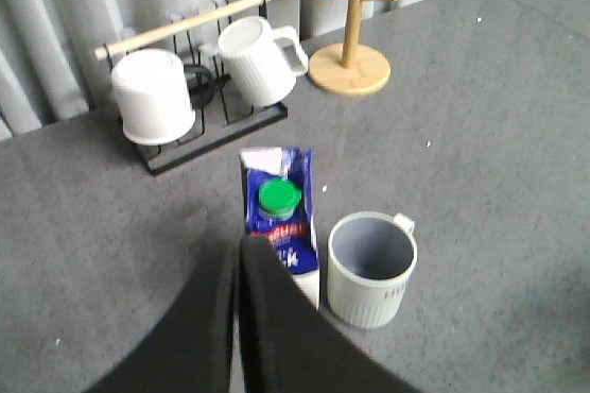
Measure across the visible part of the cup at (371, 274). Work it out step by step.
True span ≈ 11.8 cm
Endpoints: (370, 327), (373, 213)
Apparent span = √((373 - 370)² + (327 - 213)²) = 114 px
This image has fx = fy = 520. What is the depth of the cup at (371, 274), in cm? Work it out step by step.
Depth = focal length × true span / apparent span = 520 × 11.8 / 114 = 53.8 cm
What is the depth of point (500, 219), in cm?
62.7
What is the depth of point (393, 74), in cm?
83.4
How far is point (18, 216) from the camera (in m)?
0.677
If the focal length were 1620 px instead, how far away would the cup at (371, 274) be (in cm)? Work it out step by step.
Depth = focal length × true span / apparent span = 1620 × 11.8 / 114 = 167.7 cm
